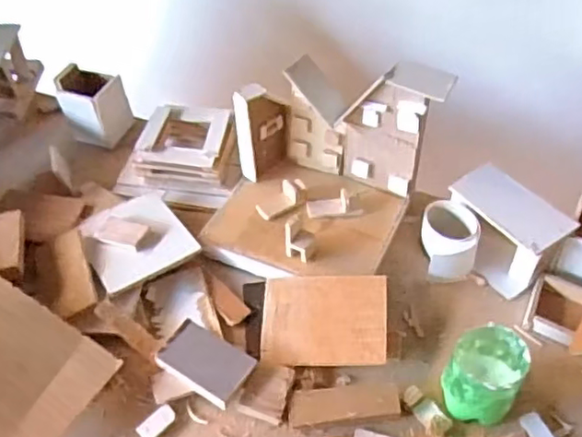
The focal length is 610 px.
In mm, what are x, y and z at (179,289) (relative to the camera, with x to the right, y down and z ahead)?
(-107, 67, 590)

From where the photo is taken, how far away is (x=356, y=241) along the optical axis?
603 millimetres

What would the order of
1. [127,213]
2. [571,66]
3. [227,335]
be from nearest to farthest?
[227,335], [127,213], [571,66]

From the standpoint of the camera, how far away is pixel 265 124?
0.63 m

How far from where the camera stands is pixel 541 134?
3.244 feet

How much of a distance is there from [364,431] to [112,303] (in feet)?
0.81

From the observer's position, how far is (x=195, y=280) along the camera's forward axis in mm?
596

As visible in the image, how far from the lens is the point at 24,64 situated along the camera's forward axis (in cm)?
80.2

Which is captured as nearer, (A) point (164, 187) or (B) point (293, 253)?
(B) point (293, 253)

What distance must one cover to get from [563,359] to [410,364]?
138mm

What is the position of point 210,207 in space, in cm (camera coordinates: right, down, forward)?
(-8.9, -1.2, 67.9)

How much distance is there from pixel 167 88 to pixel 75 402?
79.4 cm

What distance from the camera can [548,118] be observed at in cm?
97.7

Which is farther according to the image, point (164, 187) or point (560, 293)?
point (164, 187)

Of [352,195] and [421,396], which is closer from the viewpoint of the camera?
[421,396]

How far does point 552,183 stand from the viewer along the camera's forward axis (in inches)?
38.63

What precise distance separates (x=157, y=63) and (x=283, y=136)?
0.62 meters

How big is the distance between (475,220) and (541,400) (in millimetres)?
172

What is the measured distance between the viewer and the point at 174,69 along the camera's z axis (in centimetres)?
118.3

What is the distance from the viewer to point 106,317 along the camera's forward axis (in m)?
0.55

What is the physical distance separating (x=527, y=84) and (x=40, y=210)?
76.3 cm

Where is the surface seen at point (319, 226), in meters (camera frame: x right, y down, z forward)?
(0.029, 0.008, 0.620)

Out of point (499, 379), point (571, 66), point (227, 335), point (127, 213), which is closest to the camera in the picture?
point (499, 379)
